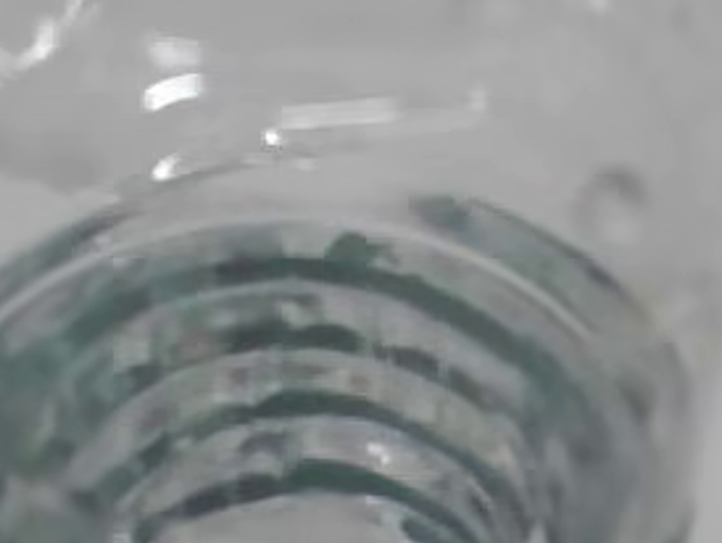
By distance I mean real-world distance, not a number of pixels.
(1) How far is the spot at (x=399, y=43) from the spot at (x=454, y=151)? Answer in a sentence.
Solution: The distance is about 3.1 cm.
(2) Report the depth value at the spot at (x=214, y=183). Tell me briefly.
Solution: Approximately 32.8 cm.
(3) How far from the camera would you say the spot at (x=283, y=196) is? Answer in a sentence.
Solution: The depth is 32.8 cm.
(4) How far into the scene is the spot at (x=462, y=9), counting from the camera? Answer in a sentence.
Solution: It's roughly 31.8 cm from the lens.
(5) depth from camera for the spot at (x=715, y=40)
Answer in a sentence.
Solution: The camera is 32.8 cm from the spot at (x=715, y=40).
(6) Find the depth of the spot at (x=454, y=151). Tell me briefly.
Solution: 33.1 cm.
